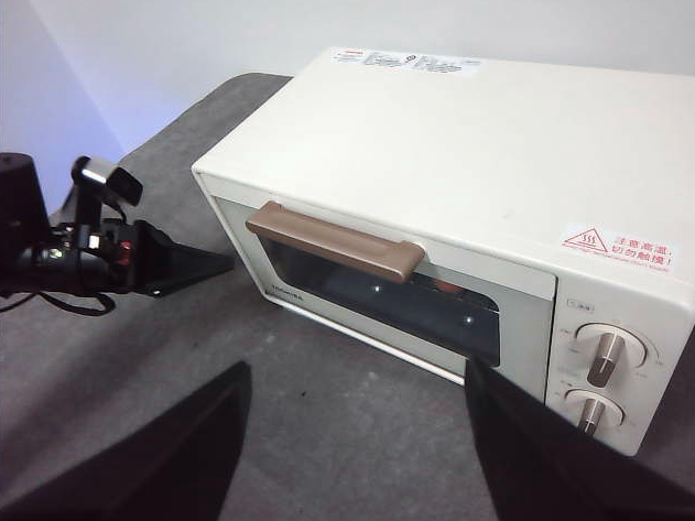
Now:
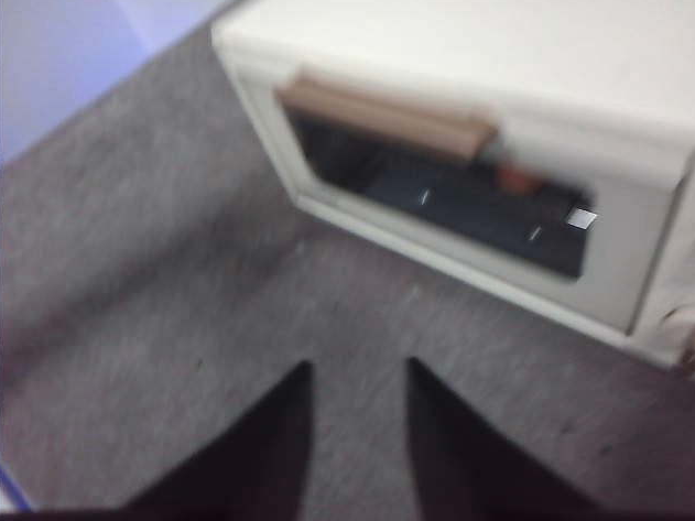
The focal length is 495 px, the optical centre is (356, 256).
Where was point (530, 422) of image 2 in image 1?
[471, 491]
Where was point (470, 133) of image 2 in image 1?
[403, 254]
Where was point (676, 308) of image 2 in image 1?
[572, 389]
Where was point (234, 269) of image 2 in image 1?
[209, 359]
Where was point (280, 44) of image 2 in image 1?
[253, 181]
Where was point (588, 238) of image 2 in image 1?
[500, 335]
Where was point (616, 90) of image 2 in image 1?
[501, 231]
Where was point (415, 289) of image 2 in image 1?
[372, 374]
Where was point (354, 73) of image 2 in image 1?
[312, 207]
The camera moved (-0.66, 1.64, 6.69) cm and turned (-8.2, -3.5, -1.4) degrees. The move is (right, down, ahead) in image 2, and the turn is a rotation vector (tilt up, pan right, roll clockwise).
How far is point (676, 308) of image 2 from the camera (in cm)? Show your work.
In image 1: (572, 389)
Lens distortion: small
Corrected for the turn = (572, 389) rotated by (8.2, 3.5, 1.4) degrees = (600, 324)
Disparity in x = 600 - 676 = -76 px
Pixels from centre = 600 - 356 = 244 px
Depth = (focal length * move right - pixels from centre * move ahead) / disparity = (495 * (-0.66) - 244 * 6.69) / (-76) = (-326.7 - 1632.36) / (-76) = -1959.06 / (-76) = 25.8 cm
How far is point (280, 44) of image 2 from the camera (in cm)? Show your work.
In image 1: (253, 181)
Lens distortion: small
Corrected for the turn = (253, 181) rotated by (8.2, 3.5, 1.4) degrees = (284, 105)
Disparity in y = 105 - 44 = 61 px
Pixels from centre = 105 - 256 = -151 px
Depth = (focal length * move down - pixels from centre * move ahead) / disparity = (495 * 1.64 - (-151) * 6.69) / 61 = (811.8 - (-1010.19)) / 61 = 1821.99 / 61 = 29.9 cm
